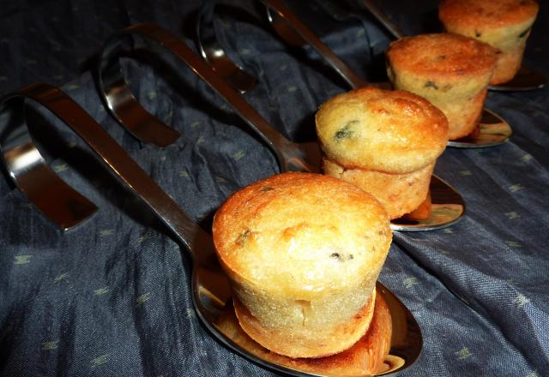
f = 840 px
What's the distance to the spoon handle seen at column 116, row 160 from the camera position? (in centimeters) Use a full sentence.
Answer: The spoon handle seen at column 116, row 160 appears at a camera distance of 20.9 centimeters.
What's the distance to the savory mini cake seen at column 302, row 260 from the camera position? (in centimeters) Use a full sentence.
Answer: The savory mini cake seen at column 302, row 260 appears at a camera distance of 18.4 centimeters.
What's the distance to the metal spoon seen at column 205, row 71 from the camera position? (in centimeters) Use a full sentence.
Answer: The metal spoon seen at column 205, row 71 appears at a camera distance of 24.5 centimeters.
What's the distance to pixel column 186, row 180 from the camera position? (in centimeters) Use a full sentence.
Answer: Pixel column 186, row 180 appears at a camera distance of 24.8 centimeters.
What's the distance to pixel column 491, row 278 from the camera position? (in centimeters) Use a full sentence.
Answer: Pixel column 491, row 278 appears at a camera distance of 21.2 centimeters.
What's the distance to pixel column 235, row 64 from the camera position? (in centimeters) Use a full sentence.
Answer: Pixel column 235, row 64 appears at a camera distance of 31.1 centimeters.
